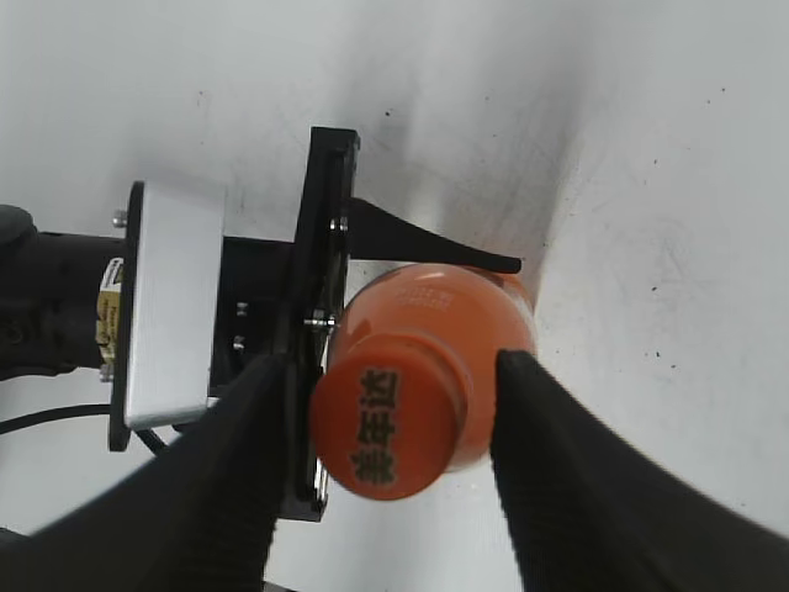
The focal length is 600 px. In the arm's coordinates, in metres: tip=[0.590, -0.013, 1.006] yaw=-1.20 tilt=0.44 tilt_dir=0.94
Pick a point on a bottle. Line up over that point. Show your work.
Bottle: pixel (403, 400)
Going straight down, the gripper lands at: (391, 400)
Error right in the picture ≈ 0.004 m
Error up in the picture ≈ 0.003 m
Picture right, in the arm's axes = (cos(yaw), sin(yaw)) = (cos(-1.20), sin(-1.20)) = (0.362, -0.932)
Picture up, in the arm's axes = (-sin(yaw), cos(yaw)) = (0.932, 0.362)
Move = error right × picture right + error up × picture up = 0.004 × (0.362, -0.932) + 0.003 × (0.932, 0.362) = (0.004, -0.003) m
Goal = tip + move = (0.590, -0.013) + (0.004, -0.003) = (0.594, -0.016) m
Distance to move = √(0.004² + (-0.003)²) = 0.005 m
Lined up to begin with (within 0.02 m)? 0.005 < 0.02, so yes
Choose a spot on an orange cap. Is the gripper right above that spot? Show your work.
Orange cap: pixel (385, 416)
Going straight down, the gripper lands at: (391, 400)
Error right in the picture ≈ 0.001 m
Error up in the picture ≈ 0.000 m
Picture right, in the arm's axes = (cos(yaw), sin(yaw)) = (cos(-1.20), sin(-1.20)) = (0.362, -0.932)
Picture up, in the arm's axes = (-sin(yaw), cos(yaw)) = (0.932, 0.362)
Move = error right × picture right + error up × picture up = 0.001 × (0.362, -0.932) + 0.000 × (0.932, 0.362) = (0.000, -0.001) m
Goal = tip + move = (0.590, -0.013) + (0.000, -0.001) = (0.590, -0.014) m
Distance to move = √(0.000² + (-0.001)²) = 0.001 m
Lined up (within 0.02 m)? 0.001 < 0.02, so yes
